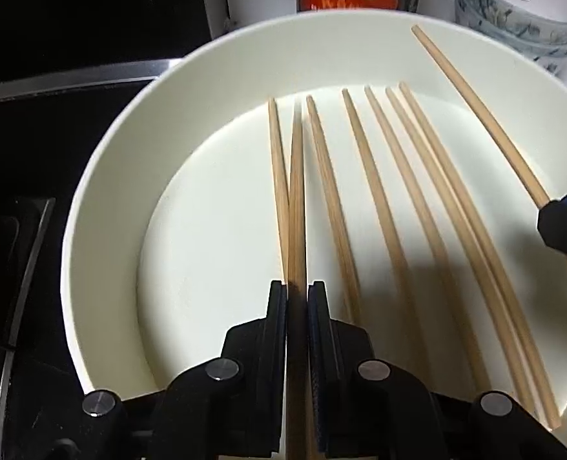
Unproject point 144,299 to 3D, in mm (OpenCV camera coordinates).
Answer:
(-72, 37, 195)

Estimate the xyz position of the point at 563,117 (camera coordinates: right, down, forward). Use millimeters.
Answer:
(171, -65, 191)

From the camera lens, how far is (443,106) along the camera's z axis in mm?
250

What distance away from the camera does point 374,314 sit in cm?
18.7

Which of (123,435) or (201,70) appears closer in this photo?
(123,435)

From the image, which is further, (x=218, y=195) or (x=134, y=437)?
(x=218, y=195)

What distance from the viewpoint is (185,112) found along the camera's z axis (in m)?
0.218

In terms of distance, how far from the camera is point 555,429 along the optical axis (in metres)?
0.145

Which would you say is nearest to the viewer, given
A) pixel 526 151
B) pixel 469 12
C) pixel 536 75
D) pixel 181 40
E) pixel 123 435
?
pixel 123 435

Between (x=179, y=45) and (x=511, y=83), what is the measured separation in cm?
26.0

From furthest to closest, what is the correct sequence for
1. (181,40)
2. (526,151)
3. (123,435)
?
(181,40), (526,151), (123,435)

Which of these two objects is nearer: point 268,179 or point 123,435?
point 123,435

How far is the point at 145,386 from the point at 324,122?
18.6 cm

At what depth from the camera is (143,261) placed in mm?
205

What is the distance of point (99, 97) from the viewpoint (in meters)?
0.314

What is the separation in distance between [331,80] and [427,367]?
0.190 m

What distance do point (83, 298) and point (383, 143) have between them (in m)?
0.188

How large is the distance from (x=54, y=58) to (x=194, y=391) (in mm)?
363

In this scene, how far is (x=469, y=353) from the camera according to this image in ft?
0.569

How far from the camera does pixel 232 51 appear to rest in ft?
0.705

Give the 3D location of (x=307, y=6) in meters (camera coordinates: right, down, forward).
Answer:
(0.016, -0.162, 0.255)

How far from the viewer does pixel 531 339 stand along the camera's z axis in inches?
6.78

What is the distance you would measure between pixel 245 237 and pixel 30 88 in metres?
0.306
